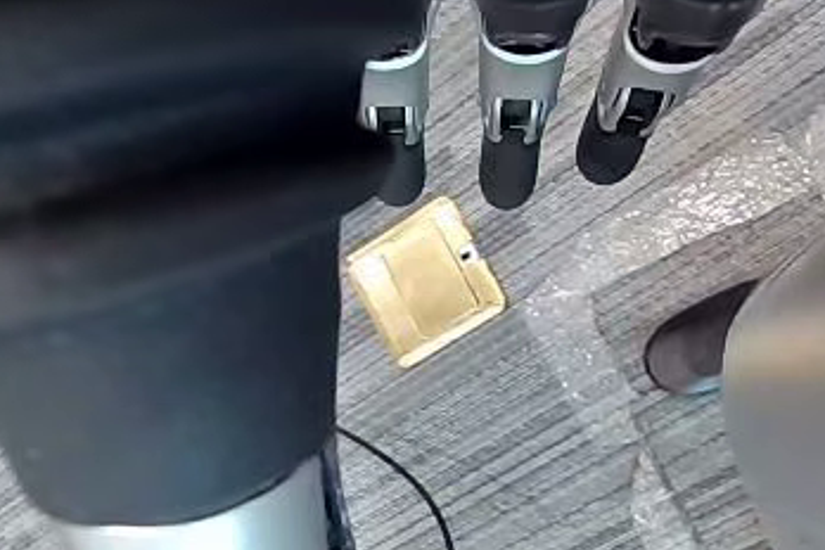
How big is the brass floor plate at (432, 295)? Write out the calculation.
Actual span ≈ 11.2 cm
Edges: (394, 228), (456, 337)
Span in pixels = √((456 − 394)² + (337 − 228)²) = 125 px
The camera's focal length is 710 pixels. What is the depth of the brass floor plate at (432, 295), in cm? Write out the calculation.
Depth = focal length × actual span ÷ span in pixels = 710 × 11.2 ÷ 125 = 63.6 cm
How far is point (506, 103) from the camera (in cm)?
15.6
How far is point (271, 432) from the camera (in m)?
0.064
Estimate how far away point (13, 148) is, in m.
0.042
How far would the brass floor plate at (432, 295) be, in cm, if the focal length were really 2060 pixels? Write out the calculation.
Depth = focal length × actual span ÷ span in pixels = 2060 × 11.2 ÷ 125 = 184.6 cm
